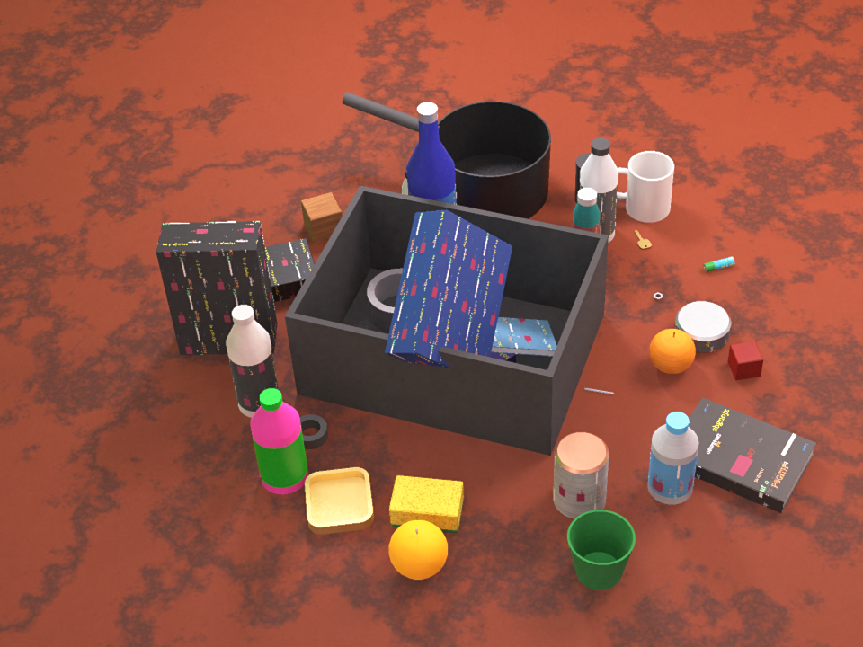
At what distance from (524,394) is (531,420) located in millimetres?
53

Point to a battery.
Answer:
[718, 264]

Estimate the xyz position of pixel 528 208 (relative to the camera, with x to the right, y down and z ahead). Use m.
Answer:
(0.162, -0.193, 2.547)

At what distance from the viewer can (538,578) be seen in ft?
6.762

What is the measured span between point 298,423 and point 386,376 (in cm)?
16.6

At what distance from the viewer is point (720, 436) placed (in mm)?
2186

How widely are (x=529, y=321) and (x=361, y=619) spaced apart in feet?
1.887

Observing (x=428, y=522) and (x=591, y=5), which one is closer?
(x=428, y=522)

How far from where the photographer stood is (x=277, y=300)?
2.452 metres

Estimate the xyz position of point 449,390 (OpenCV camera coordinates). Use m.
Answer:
(0.026, 0.096, 2.181)

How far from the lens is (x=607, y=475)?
209.3cm

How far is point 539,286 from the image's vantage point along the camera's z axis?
7.846 ft

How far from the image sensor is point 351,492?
2173 mm

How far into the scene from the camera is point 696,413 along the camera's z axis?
2217 mm

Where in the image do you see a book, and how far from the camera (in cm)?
(748, 455), 216.0 cm

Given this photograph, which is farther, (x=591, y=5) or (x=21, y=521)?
(x=591, y=5)

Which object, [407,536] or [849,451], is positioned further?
[849,451]

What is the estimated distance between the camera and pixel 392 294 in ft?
8.018

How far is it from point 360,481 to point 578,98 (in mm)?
955
